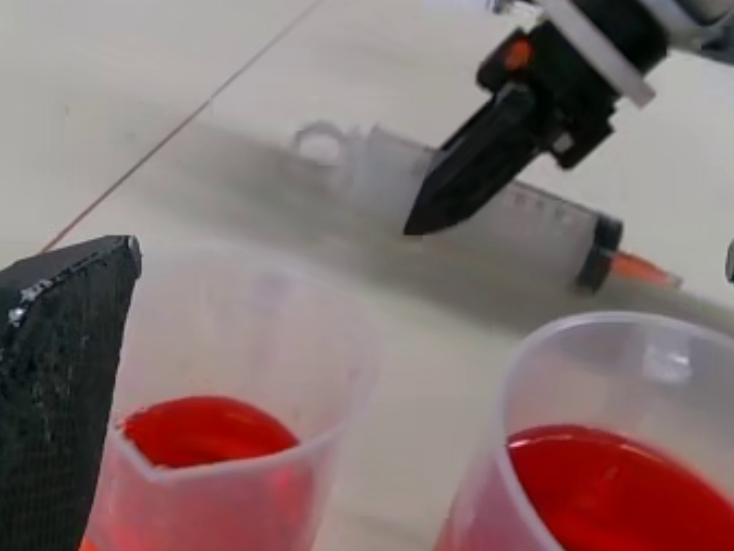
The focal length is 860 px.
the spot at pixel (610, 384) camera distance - 24 cm
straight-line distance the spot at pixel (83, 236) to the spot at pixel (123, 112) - 11 cm
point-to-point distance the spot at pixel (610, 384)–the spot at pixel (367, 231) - 18 cm
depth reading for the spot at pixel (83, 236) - 36 cm
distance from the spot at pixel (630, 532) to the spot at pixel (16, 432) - 21 cm
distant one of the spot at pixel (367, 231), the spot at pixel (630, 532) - the spot at pixel (367, 231)
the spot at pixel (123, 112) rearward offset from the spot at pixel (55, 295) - 36 cm
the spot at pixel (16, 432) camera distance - 7 cm
